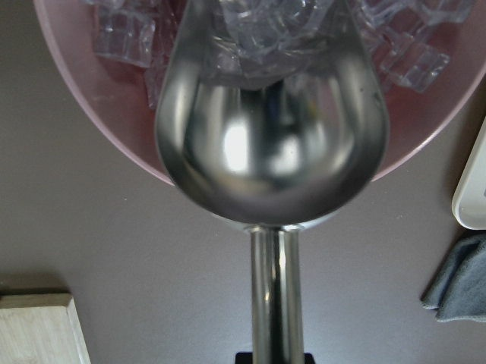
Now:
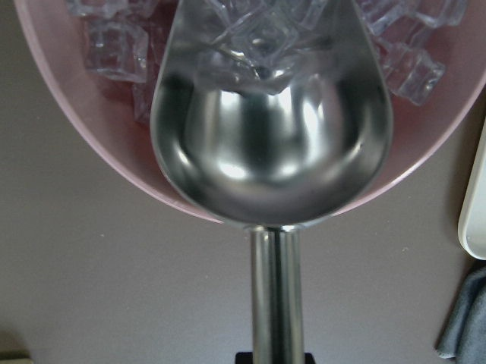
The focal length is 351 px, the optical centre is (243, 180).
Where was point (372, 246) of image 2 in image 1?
[368, 214]
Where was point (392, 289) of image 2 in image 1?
[384, 250]
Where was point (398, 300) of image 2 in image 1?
[389, 260]
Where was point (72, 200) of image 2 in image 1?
[98, 169]
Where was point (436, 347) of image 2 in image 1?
[421, 299]
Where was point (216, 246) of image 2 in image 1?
hidden
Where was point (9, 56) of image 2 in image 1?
[34, 42]
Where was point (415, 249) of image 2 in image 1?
[409, 217]
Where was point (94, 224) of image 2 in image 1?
[118, 189]
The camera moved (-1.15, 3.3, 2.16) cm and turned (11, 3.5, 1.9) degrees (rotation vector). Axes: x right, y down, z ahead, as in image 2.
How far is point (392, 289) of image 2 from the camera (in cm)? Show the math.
Same point in image 1: (384, 250)
Lens distortion: small
Corrected for the turn = (384, 250) rotated by (-11, -3.5, -1.9) degrees = (370, 317)
Disparity in y = 317 - 289 = 28 px
Pixels from centre = 317 - 180 = 137 px
Depth = (focal length * move down - pixels from centre * move ahead) / disparity = (351 * 3.3 - 137 * 2.16) / 28 = (1158.3 - 295.92) / 28 = 862.38 / 28 = 30.8 cm
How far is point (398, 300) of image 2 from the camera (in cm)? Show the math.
Same point in image 1: (389, 260)
Lens distortion: small
Corrected for the turn = (389, 260) rotated by (-11, -3.5, -1.9) degrees = (376, 327)
Disparity in y = 327 - 300 = 27 px
Pixels from centre = 327 - 180 = 147 px
Depth = (focal length * move down - pixels from centre * move ahead) / disparity = (351 * 3.3 - 147 * 2.16) / 27 = (1158.3 - 317.52) / 27 = 840.78 / 27 = 31.1 cm
